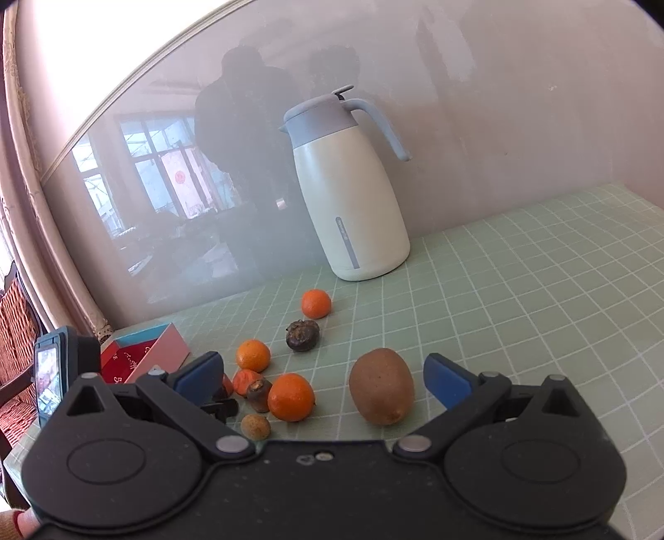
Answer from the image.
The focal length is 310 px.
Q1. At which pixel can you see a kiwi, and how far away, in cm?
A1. 381,386, 19.8 cm

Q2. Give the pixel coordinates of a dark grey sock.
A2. no dark grey sock in view

